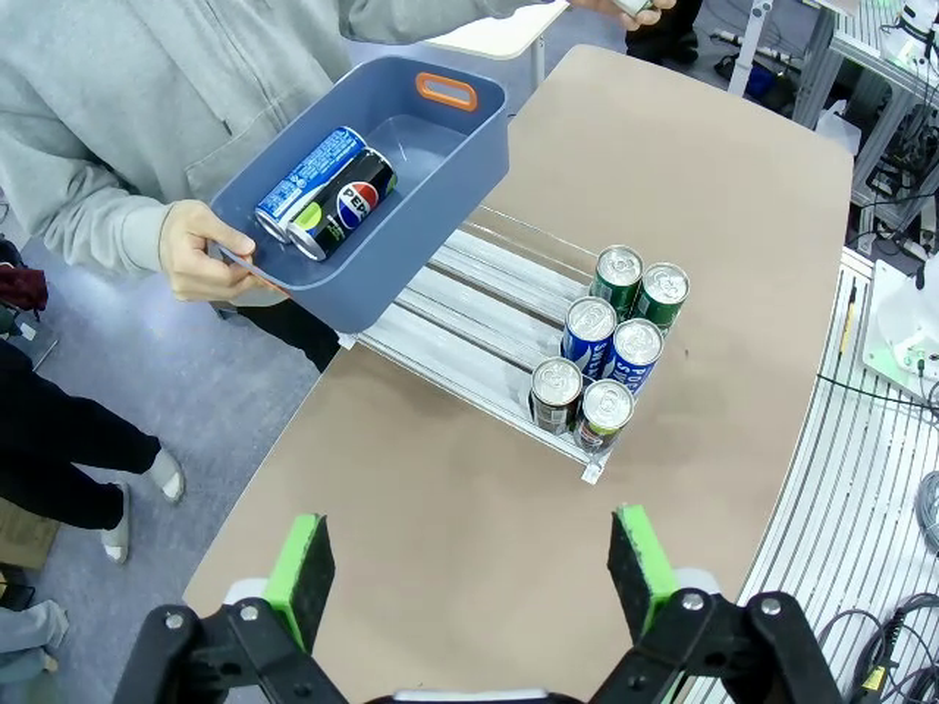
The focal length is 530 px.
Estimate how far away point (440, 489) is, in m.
0.613
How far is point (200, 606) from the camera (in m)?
0.575
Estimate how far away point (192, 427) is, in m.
1.634
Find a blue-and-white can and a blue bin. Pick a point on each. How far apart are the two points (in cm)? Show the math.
Blue-and-white can: at (592, 316), depth ~ 52.6 cm
Blue bin: at (435, 118), depth ~ 55.9 cm
Offset in the image plane ~ 28.3 cm
Depth offset = 55.9 - 52.6 = 3.3 cm
Straight-line distance = sqrt(offset in the image plane**2 + depth offset**2) = sqrt(28.3**2 + 3.3**2) = 28.5 cm
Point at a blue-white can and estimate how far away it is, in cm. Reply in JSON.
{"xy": [344, 145], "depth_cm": 50.0}
